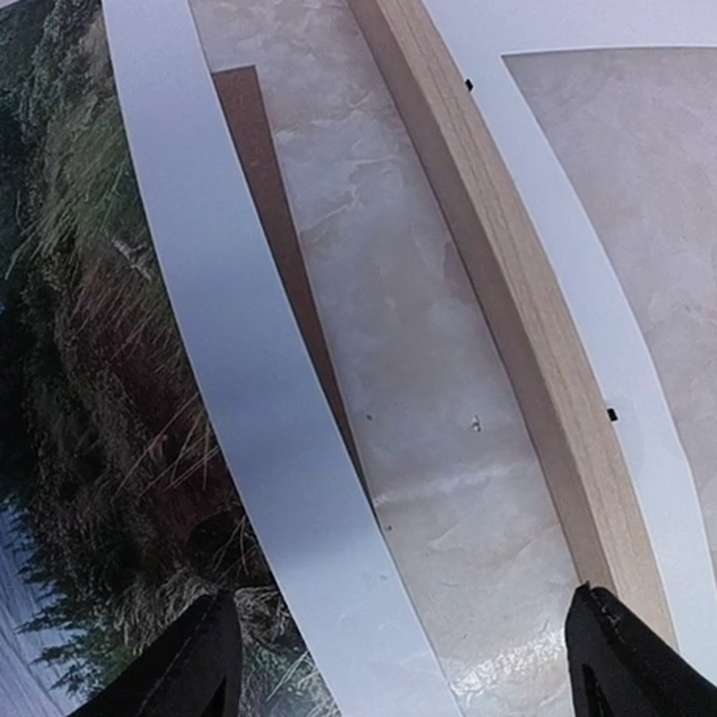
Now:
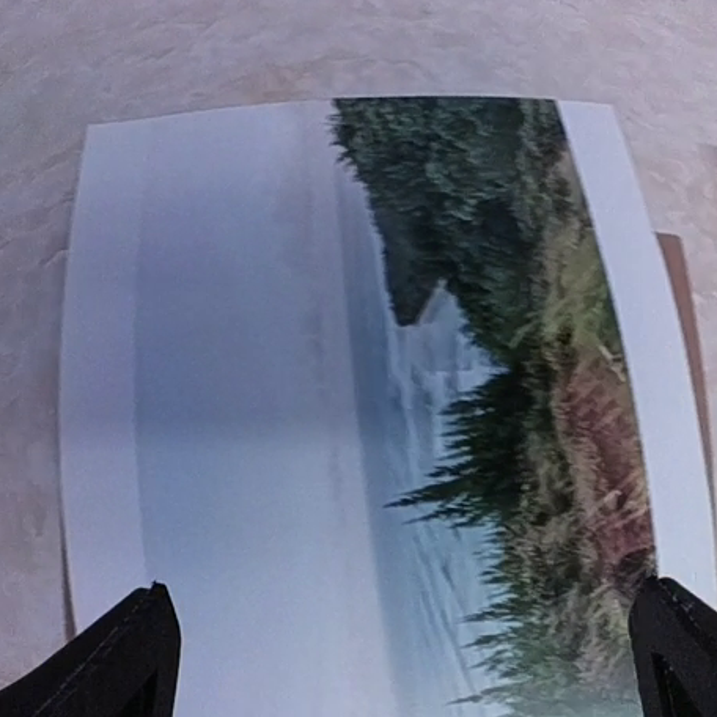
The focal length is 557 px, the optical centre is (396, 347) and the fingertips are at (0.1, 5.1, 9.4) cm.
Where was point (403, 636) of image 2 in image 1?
out of view
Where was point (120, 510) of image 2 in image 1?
out of view
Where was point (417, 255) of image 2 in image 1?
out of view
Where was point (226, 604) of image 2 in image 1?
out of view
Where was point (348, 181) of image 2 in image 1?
out of view
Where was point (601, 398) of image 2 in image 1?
[118, 311]
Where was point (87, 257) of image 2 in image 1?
out of view
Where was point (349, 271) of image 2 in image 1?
out of view
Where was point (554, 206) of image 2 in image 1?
[66, 90]
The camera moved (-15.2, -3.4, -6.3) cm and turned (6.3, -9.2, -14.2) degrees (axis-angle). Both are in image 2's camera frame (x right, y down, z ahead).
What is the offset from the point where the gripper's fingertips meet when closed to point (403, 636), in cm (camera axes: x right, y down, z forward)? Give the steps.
Same point in image 1: out of view, so can't triangulate
Depth ≈ 20.8 cm
Right of the camera ≈ 0.3 cm
Down from the camera ≈ 11.9 cm
Offset = (right, down, depth) - fingertips = (0.3, 11.9, 20.8) - (0.1, 5.1, 9.4) = (0.2, 6.8, 11.4) cm
Between the fingers? no
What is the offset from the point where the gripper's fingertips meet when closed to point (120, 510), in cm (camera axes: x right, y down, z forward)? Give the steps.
Same point in image 1: out of view, so can't triangulate
Depth ≈ 21.1 cm
Right of the camera ≈ -11.8 cm
Down from the camera ≈ 7.0 cm
Offset = (right, down, depth) - fingertips = (-11.8, 7.0, 21.1) - (0.1, 5.1, 9.4) = (-11.9, 1.9, 11.7) cm
Between the fingers? no
